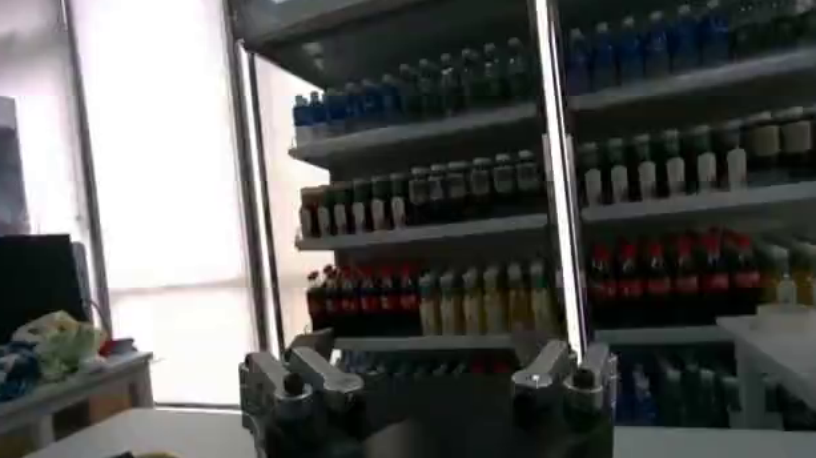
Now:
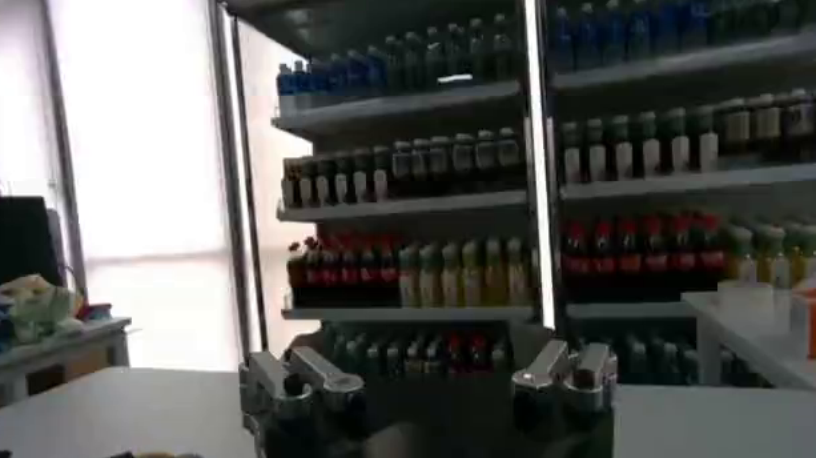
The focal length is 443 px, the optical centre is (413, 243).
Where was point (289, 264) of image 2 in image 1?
[308, 293]
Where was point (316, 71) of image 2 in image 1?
[331, 101]
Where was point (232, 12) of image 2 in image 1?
[249, 48]
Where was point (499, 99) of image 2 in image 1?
[516, 121]
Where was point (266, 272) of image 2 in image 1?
[286, 302]
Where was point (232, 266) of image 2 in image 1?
[252, 298]
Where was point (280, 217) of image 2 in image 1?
[298, 247]
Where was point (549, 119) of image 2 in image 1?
[567, 140]
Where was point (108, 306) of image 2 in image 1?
[130, 341]
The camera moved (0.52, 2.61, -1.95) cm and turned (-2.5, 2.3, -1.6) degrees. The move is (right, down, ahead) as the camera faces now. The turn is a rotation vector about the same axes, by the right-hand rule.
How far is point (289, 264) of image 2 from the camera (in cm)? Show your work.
In image 1: (308, 293)
Lens distortion: small
With the camera's turn undone = (308, 293) rotated by (2.5, -2.3, 1.6) degrees = (288, 271)
Shift in y = 271 − 264 = 7 px, too small to triangulate
Depth ≈ 161.9 cm
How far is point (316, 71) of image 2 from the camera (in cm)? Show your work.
In image 1: (331, 101)
Lens distortion: small
With the camera's turn undone = (331, 101) rotated by (2.5, -2.3, 1.6) degrees = (315, 76)
Shift in y = 76 − 71 = 5 px, too small to triangulate
Depth ≈ 160.8 cm
